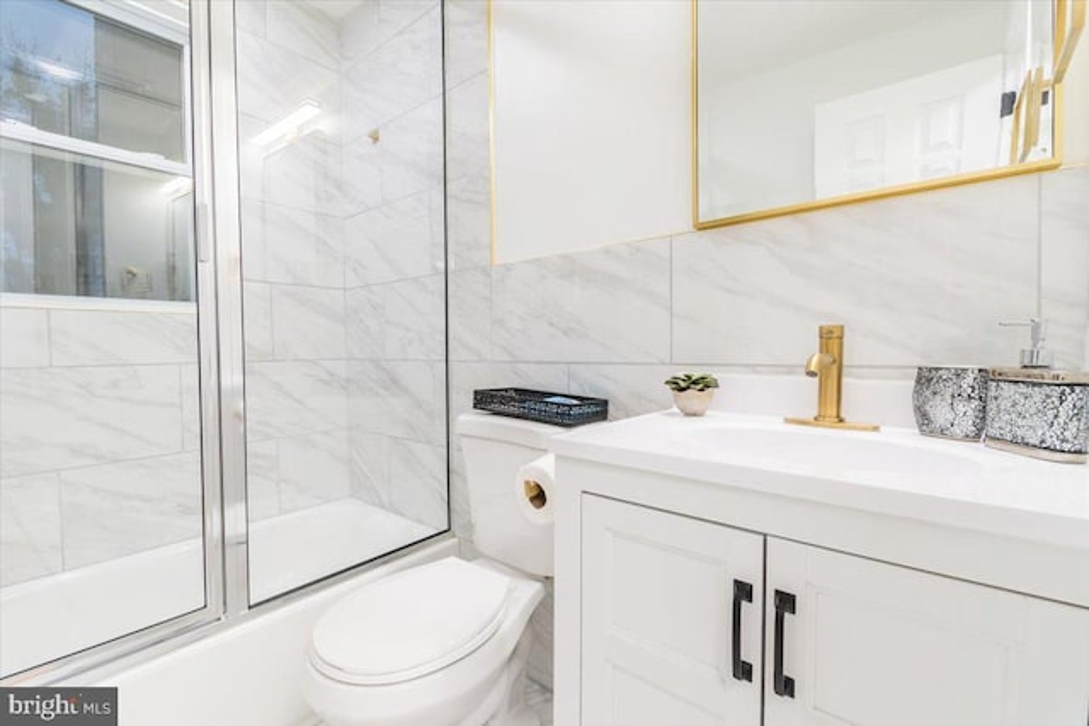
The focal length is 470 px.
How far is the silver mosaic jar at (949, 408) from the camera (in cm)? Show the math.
Edge pixels: (911, 402), (985, 402)
Actual span ~ 11.9 cm
Apparent span = 985 - 911 = 74 px
Depth = focal length * actual span / apparent span = 470 * 11.9 / 74 = 75.6 cm
